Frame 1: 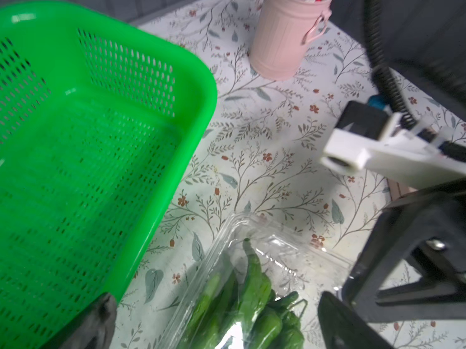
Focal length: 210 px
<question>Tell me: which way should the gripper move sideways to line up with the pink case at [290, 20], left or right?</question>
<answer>Right.</answer>
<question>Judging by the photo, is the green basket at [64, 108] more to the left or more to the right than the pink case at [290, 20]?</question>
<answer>Left.</answer>
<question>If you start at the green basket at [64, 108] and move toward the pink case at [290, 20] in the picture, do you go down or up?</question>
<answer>Up.</answer>
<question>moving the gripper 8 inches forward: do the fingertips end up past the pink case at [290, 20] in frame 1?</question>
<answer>No.</answer>
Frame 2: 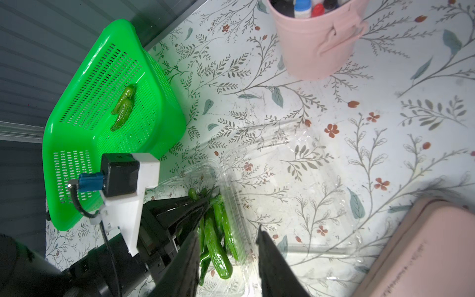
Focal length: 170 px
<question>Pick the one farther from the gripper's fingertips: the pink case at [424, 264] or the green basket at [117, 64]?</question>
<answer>The green basket.</answer>
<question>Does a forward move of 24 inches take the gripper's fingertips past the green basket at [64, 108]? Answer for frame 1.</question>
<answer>Yes.</answer>
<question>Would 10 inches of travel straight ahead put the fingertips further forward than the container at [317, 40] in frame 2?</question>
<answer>Yes.</answer>
